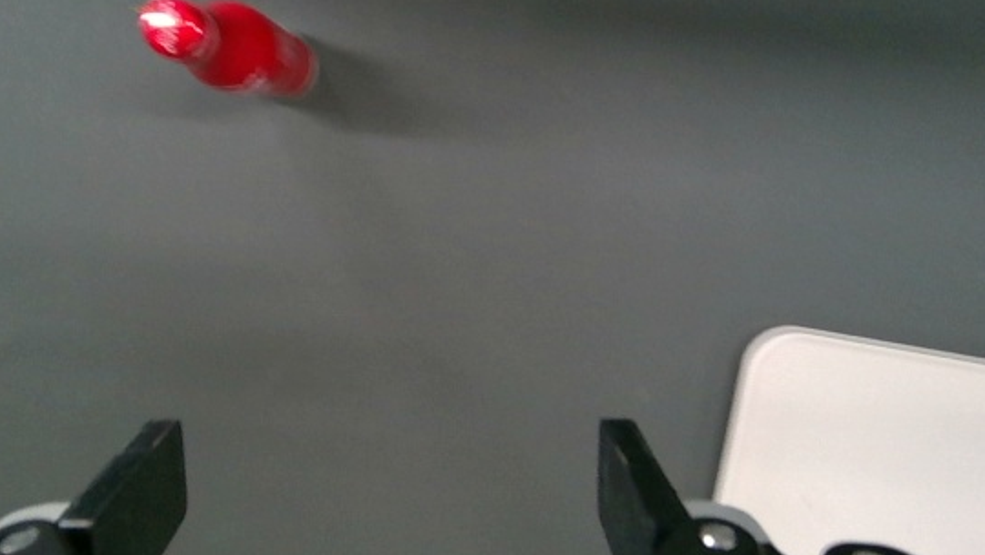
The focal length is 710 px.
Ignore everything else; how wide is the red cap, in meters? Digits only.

0.033

